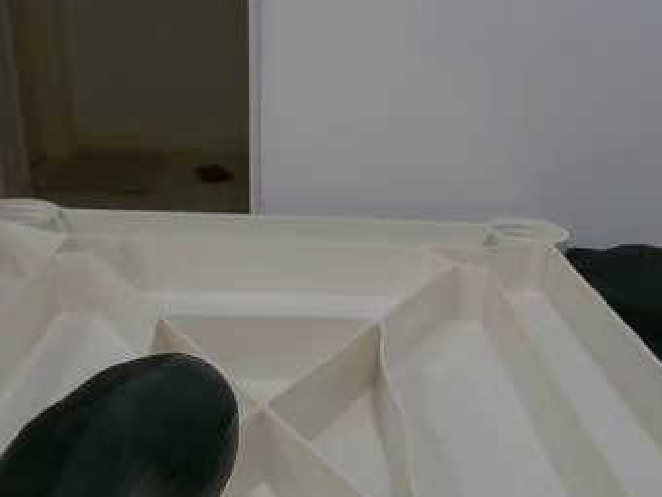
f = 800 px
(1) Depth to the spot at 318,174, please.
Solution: 560 mm.
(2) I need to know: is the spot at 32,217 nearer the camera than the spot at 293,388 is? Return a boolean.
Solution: False
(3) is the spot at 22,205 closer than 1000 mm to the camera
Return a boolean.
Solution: True
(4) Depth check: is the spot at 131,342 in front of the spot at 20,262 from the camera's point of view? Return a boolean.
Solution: True
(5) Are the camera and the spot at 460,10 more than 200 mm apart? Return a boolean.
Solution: True
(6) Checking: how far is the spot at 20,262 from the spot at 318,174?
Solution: 201 mm.
